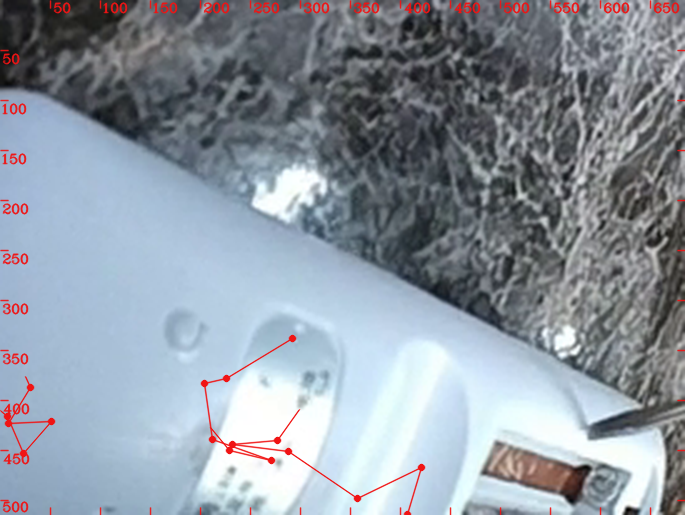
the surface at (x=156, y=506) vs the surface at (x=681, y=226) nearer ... The surface at (x=156, y=506).
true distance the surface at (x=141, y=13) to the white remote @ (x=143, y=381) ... 3.8 centimetres.
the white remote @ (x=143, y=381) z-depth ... 6.8 centimetres.
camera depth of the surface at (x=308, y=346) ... 8.0 centimetres.
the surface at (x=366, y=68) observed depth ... 10.4 centimetres.
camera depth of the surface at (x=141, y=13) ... 8.2 centimetres.
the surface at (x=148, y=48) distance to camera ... 8.4 centimetres.
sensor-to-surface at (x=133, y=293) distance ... 6.7 centimetres.
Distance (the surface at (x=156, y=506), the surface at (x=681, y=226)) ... 13.3 centimetres.
